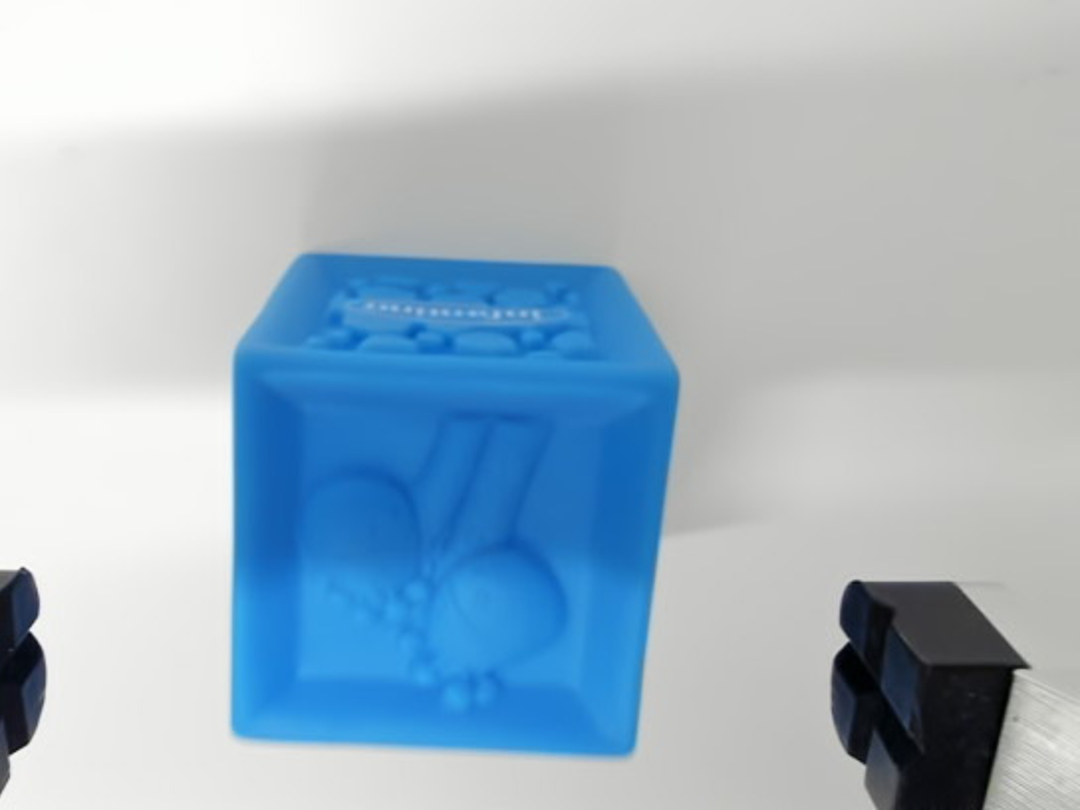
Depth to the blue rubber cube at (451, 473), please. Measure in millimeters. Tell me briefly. 124 millimetres.
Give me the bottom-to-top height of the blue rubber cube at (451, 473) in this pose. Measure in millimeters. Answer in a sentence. Its top is 51 millimetres up.
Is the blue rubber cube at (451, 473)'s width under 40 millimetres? no
